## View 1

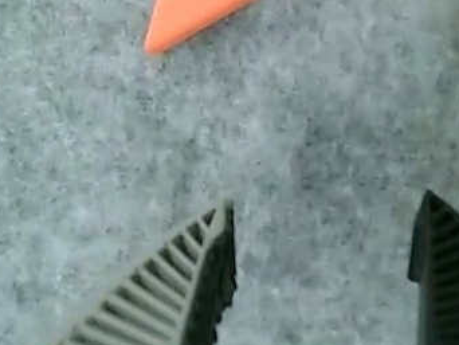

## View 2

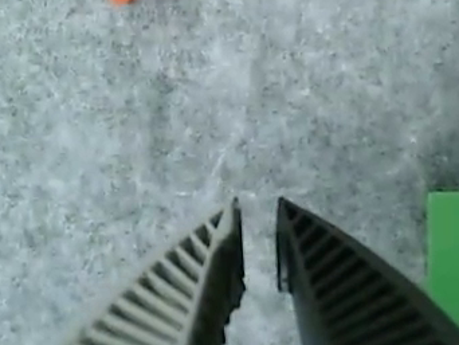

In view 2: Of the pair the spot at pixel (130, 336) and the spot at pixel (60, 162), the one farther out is the spot at pixel (60, 162).
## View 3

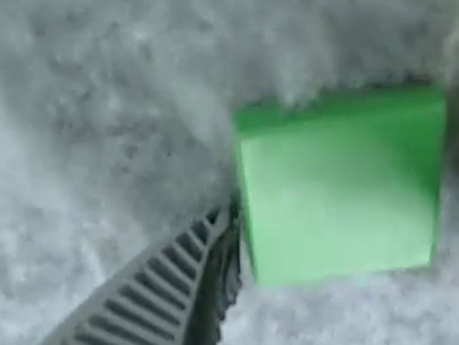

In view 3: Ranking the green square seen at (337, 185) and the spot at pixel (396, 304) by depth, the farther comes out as the spot at pixel (396, 304).
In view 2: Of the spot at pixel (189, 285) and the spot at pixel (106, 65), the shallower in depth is the spot at pixel (189, 285).
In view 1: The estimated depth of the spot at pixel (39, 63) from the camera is 6 inches.
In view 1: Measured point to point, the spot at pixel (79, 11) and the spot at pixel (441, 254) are 4 inches apart.
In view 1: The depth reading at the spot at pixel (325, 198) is 6 inches.
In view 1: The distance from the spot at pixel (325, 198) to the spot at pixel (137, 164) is 2 inches.
